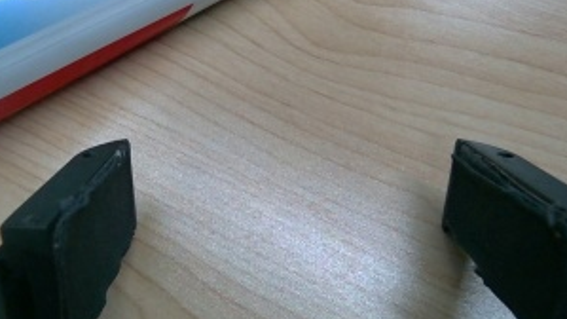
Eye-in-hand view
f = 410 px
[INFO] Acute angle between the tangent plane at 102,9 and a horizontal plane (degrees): 54 deg
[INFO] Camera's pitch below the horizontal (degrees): 64 deg
